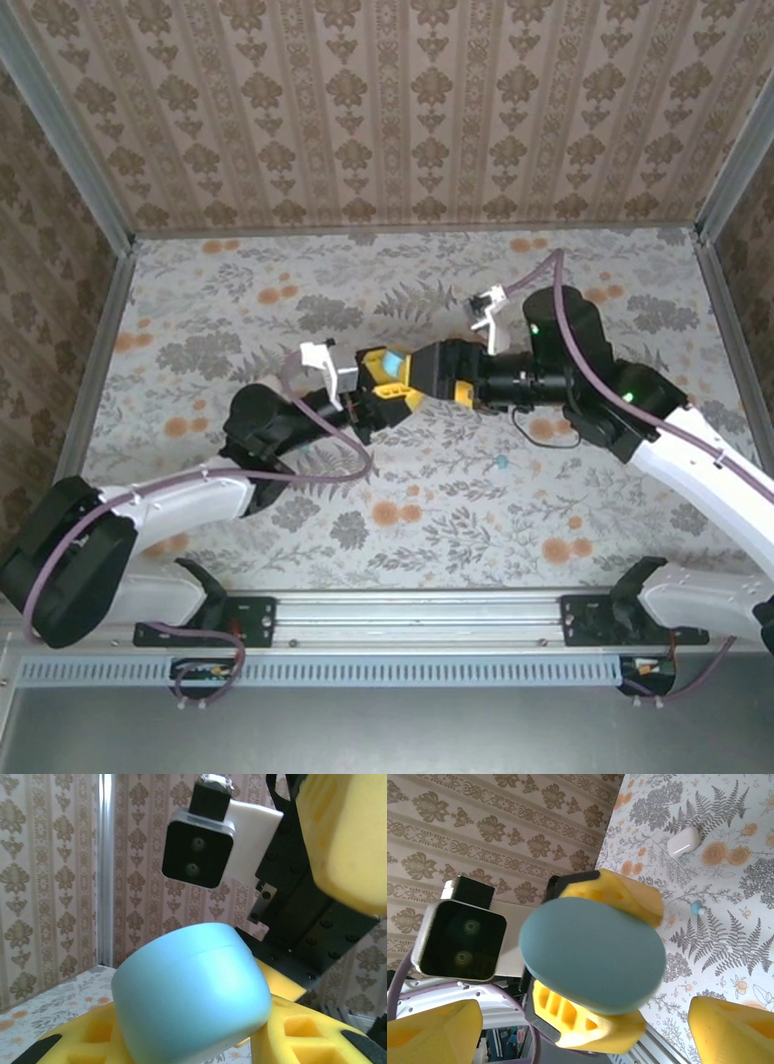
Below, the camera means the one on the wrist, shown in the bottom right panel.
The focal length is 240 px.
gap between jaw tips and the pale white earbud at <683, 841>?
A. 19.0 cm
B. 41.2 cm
B

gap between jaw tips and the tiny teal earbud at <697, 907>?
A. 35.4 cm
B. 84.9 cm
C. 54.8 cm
A

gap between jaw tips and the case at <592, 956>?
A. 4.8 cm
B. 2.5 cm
B

